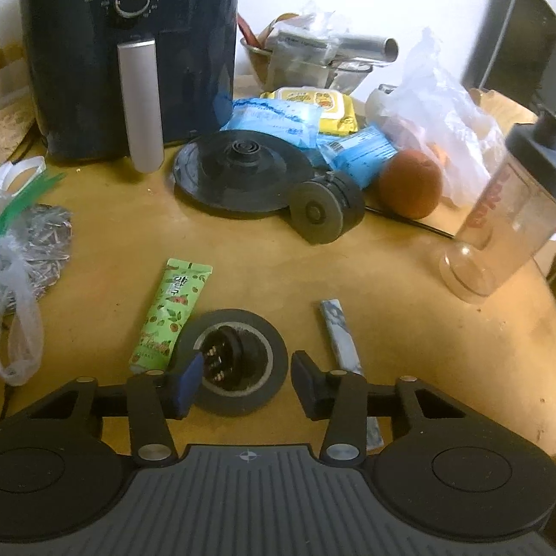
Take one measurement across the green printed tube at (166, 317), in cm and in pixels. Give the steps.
Physical size: about 2.6 cm
Endpoints: (147, 310), (184, 324)
Size in the image = sqrt((184 - 147)^2 + (324 - 310)^2) = 40 px
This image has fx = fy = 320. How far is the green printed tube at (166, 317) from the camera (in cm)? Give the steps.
Distance from the camera = focal length * physical size / size in the image = 320 * 2.6 / 40 = 20.8 cm
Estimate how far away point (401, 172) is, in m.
0.267
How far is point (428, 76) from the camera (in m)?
0.256
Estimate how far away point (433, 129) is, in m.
0.274
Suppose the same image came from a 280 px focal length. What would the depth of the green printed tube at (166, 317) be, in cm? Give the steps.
Distance from the camera = focal length * physical size / size in the image = 280 * 2.6 / 40 = 18.2 cm
